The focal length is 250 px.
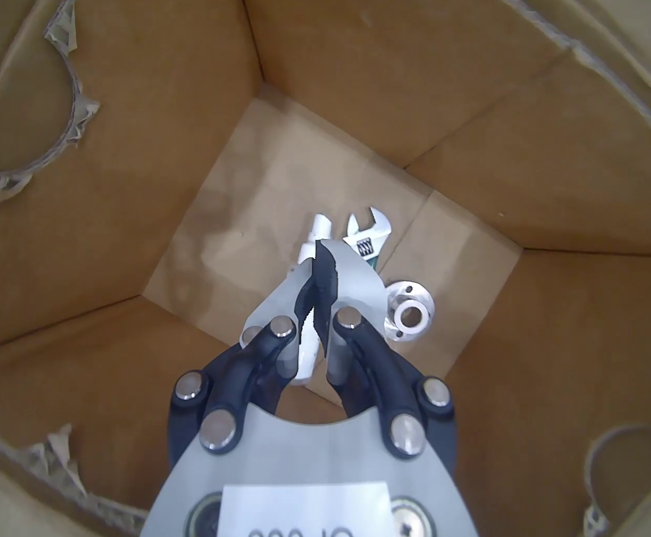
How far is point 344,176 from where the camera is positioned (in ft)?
0.74

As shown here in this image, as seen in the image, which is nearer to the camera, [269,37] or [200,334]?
[269,37]

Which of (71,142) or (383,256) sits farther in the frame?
(383,256)

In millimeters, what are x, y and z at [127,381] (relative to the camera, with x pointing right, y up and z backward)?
(-117, -67, -142)

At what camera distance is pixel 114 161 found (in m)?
0.12

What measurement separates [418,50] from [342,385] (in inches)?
5.85

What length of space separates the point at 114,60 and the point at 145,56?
0.02 meters

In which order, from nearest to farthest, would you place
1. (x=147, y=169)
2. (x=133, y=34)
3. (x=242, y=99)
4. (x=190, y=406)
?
(x=190, y=406) < (x=133, y=34) < (x=147, y=169) < (x=242, y=99)

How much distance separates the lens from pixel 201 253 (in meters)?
0.23

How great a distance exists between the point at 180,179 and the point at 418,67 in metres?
0.17

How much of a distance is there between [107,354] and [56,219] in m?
0.09

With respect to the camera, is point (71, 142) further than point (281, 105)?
No

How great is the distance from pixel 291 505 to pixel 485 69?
15.9 cm

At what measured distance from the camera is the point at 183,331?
216 millimetres

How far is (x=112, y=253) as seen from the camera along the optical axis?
158 mm

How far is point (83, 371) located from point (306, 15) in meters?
0.23

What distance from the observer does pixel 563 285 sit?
18.5 cm

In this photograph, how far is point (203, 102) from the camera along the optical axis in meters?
0.16

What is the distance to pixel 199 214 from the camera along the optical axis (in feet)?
0.73

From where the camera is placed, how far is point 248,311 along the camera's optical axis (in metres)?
0.23

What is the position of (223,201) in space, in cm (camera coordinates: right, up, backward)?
(-9.3, 6.1, -22.2)

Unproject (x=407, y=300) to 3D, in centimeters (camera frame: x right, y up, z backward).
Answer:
(7.1, -2.9, -22.3)

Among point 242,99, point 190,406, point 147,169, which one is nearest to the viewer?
point 190,406
